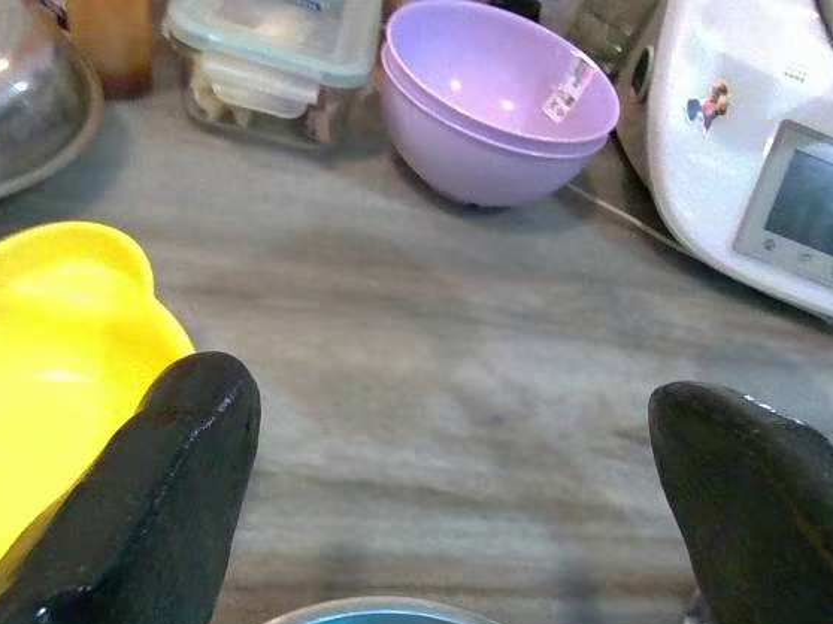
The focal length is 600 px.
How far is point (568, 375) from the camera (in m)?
0.313
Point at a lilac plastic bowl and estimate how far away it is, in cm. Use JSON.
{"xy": [485, 66], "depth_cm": 38.1}
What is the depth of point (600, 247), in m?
0.396
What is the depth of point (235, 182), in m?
0.332
